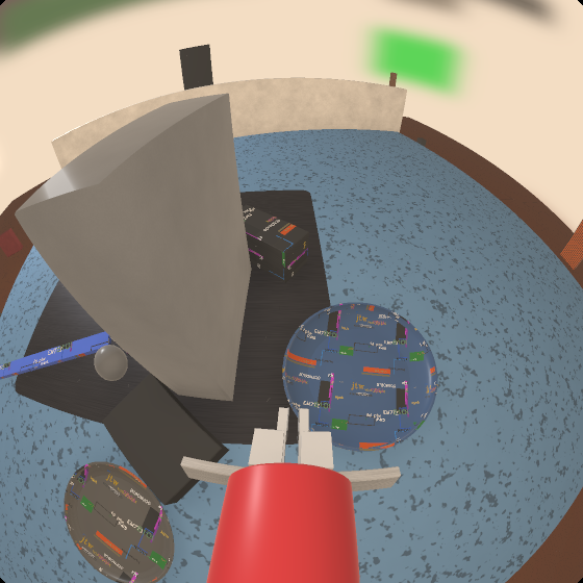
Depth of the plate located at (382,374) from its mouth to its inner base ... 17 mm
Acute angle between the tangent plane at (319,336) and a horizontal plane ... 17 degrees
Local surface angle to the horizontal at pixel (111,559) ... 1 degree
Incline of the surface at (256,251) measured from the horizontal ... 90 degrees
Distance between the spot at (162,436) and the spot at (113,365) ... 93 mm
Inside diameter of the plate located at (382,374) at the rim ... 153 mm
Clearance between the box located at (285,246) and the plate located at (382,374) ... 66 mm
